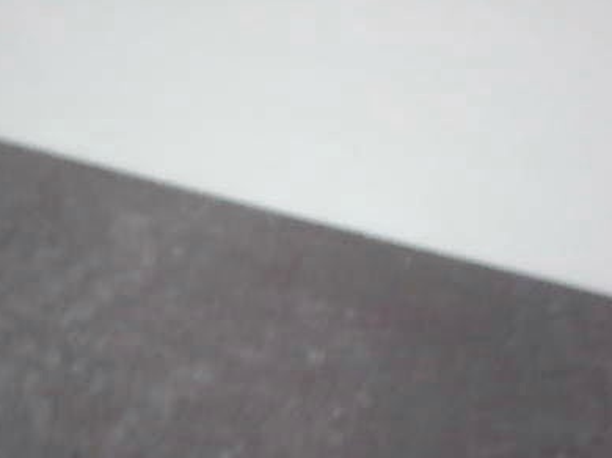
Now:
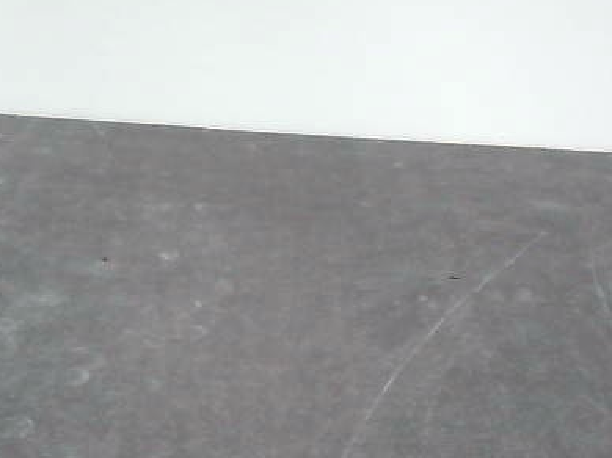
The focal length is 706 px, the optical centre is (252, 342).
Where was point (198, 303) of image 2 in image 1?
[337, 410]
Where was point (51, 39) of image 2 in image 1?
[245, 133]
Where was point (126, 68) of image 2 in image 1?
[306, 168]
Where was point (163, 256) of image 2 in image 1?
[311, 355]
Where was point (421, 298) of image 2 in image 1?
[559, 456]
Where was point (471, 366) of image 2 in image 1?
out of view
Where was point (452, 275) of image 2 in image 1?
[595, 438]
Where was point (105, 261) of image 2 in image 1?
[258, 349]
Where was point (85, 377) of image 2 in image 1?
out of view
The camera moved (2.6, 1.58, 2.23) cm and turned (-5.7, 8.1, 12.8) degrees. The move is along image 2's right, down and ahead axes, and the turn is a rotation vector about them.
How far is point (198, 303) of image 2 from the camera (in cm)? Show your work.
Same point in image 1: (337, 410)
Lens distortion: small
Without the rotation = (337, 410) rotated by (5.7, -8.1, -12.8) degrees = (242, 331)
Disparity in x = 242 - 198 = 44 px
Pixels from centre = 242 - 252 = -10 px
Depth = (focal length · move right - pixels from centre · move ahead) / disparity = (706 · 2.6 - (-10) · 2.23) / 44 = (1835.6 - (-22.3)) / 44 = 1857.9 / 44 = 42.2 cm
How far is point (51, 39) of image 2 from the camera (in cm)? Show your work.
Same point in image 1: (245, 133)
Lens distortion: small
Without the rotation = (245, 133) rotated by (5.7, -8.1, -12.8) degrees = (86, 69)
Disparity in x = 86 - 51 = 35 px
Pixels from centre = 86 - 252 = -166 px
Depth = (focal length · move right - pixels from centre · move ahead) / disparity = (706 · 2.6 - (-166) · 2.23) / 35 = (1835.6 - (-370.18)) / 35 = 2205.78 / 35 = 63.0 cm
